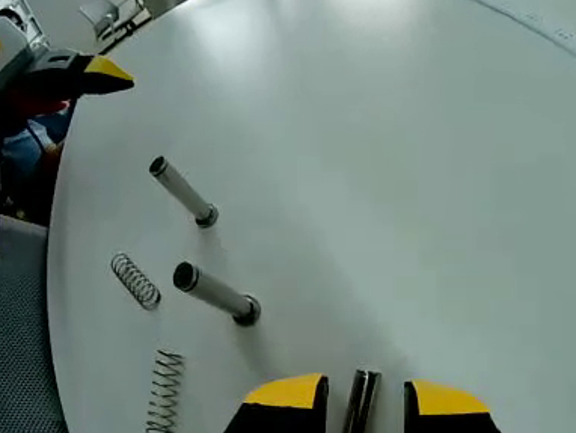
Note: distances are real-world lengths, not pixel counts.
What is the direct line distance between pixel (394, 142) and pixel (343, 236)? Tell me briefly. My estimate is 74 millimetres.
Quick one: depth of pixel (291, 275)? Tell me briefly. The depth is 171 millimetres.
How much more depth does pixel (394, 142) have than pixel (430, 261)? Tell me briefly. My estimate is 46 millimetres.
